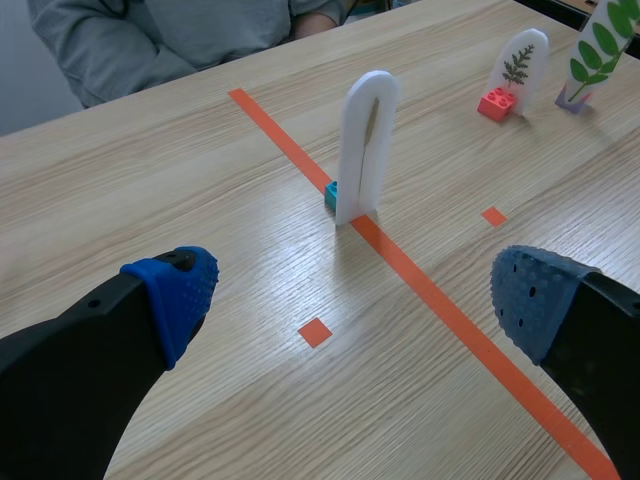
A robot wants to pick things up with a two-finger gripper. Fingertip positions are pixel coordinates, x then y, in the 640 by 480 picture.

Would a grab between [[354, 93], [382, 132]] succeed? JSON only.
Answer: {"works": true}

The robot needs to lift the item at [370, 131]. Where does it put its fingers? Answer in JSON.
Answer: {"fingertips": [[331, 125], [404, 100]]}

